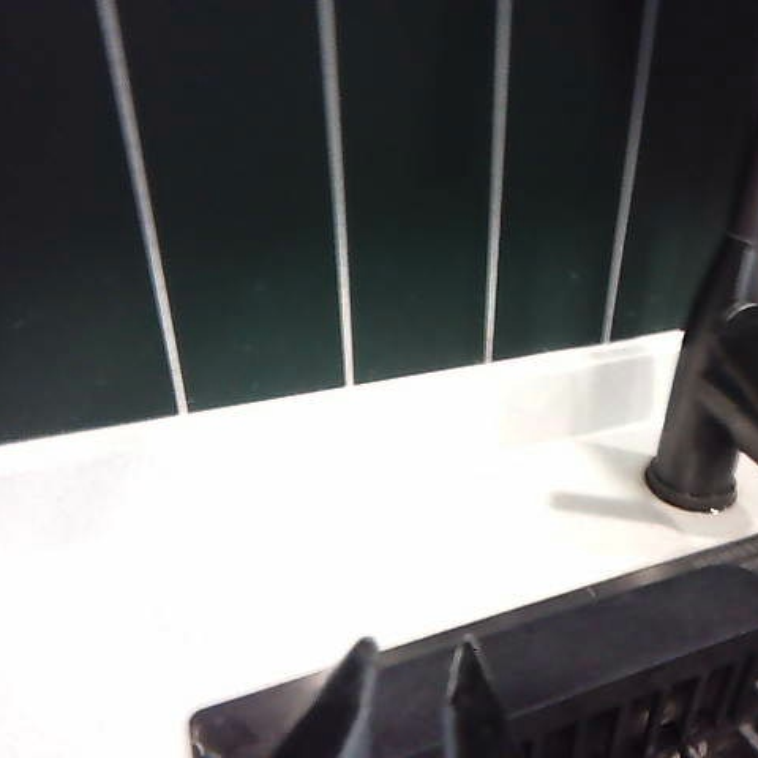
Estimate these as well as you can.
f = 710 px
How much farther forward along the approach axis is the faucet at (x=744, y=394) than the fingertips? Still 8.3 in.
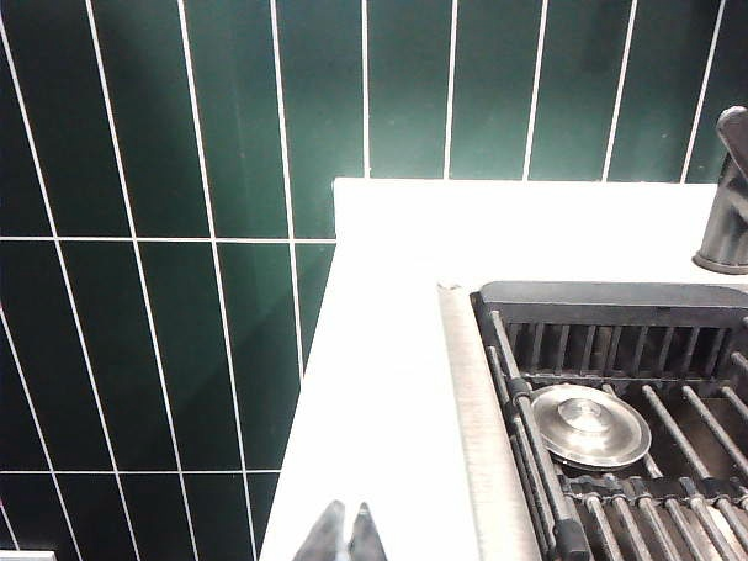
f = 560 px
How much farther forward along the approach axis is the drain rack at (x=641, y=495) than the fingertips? Still 7.0 in.
